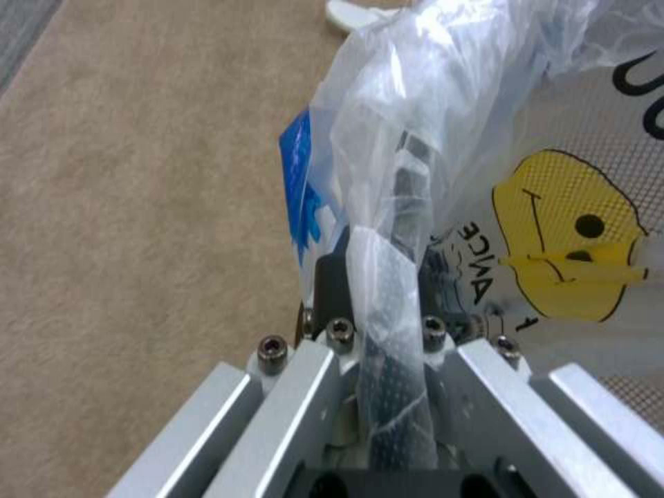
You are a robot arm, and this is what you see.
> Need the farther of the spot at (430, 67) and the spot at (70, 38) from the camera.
Farther: the spot at (70, 38)
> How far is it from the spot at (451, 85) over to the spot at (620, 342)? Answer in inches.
Roughly 7.2 in.
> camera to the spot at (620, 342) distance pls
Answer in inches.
Close to 8.1 in.
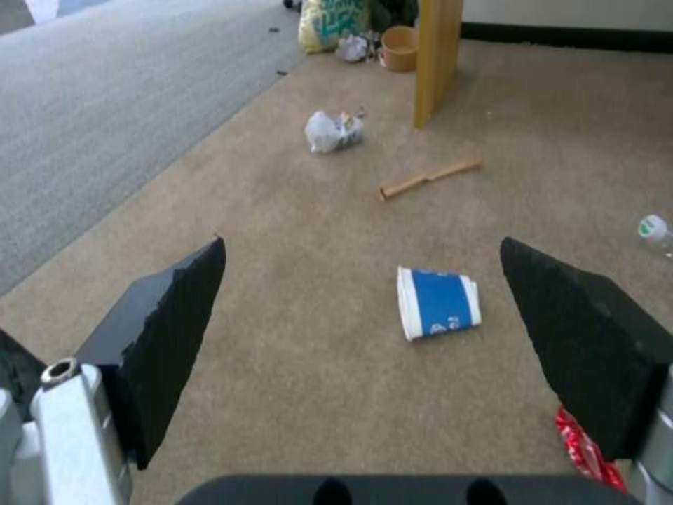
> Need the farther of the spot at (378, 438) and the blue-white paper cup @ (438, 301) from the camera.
Farther: the blue-white paper cup @ (438, 301)
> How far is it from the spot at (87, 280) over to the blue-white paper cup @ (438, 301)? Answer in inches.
Roughly 25.4 in.
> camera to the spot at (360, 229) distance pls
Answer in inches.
Close to 26.1 in.
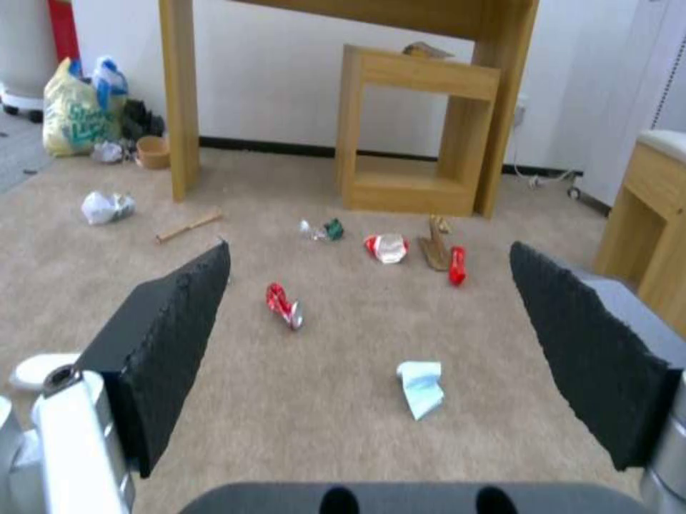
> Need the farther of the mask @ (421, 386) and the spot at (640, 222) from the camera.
Farther: the spot at (640, 222)
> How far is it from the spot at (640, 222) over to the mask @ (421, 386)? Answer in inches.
Roughly 40.3 in.
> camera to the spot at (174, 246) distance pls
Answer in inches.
Close to 41.4 in.
